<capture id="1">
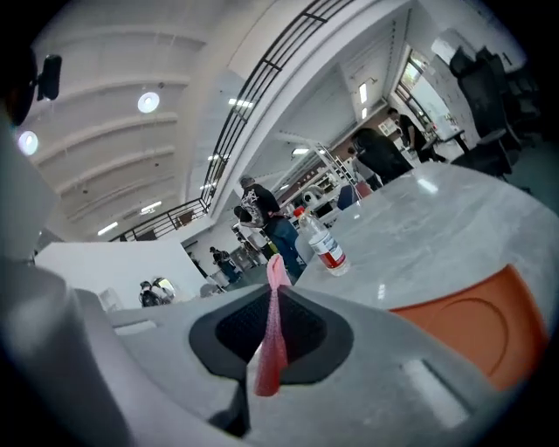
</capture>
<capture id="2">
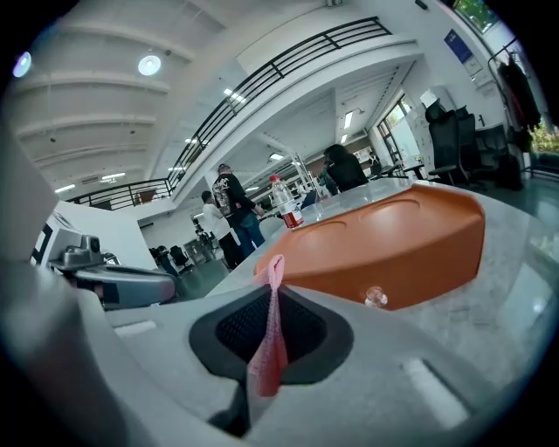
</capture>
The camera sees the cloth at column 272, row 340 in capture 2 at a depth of 0.08 m.
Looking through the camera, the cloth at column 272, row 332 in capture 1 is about 0.09 m away.
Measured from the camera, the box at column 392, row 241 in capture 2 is 0.09 m away.
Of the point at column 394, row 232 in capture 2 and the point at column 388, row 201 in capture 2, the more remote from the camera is the point at column 388, row 201 in capture 2.
